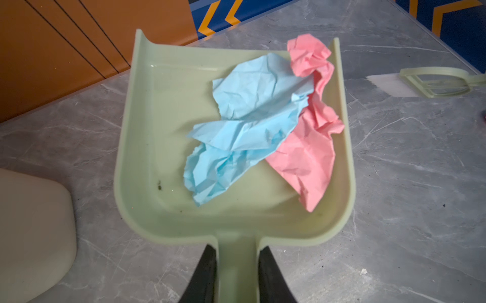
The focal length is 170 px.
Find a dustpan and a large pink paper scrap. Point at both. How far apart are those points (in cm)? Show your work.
Dustpan: at (257, 216), depth ≈ 10.4 cm
Large pink paper scrap: at (302, 159), depth ≈ 10.9 cm
Difference in the image plane ≈ 4.4 cm
Depth difference = 10.9 − 10.4 = 0.5 cm
Total distance = √(difference in the image plane² + depth difference²) = √(4.4² + 0.5²) = 4.4 cm
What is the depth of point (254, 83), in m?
0.12
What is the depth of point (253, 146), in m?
0.11
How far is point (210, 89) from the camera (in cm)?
12.2
